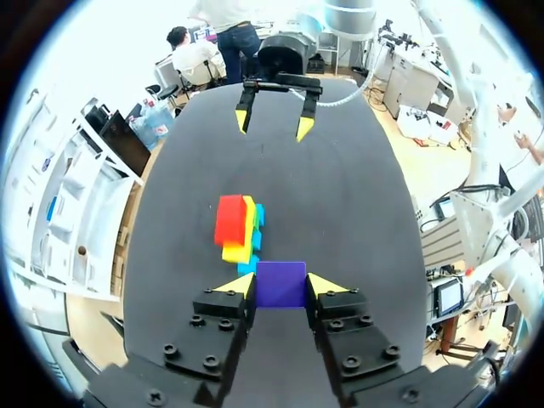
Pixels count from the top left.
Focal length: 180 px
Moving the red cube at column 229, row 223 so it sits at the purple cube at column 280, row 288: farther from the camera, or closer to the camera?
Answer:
closer
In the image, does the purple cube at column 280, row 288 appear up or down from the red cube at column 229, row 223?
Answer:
down
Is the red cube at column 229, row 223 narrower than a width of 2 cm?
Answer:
No
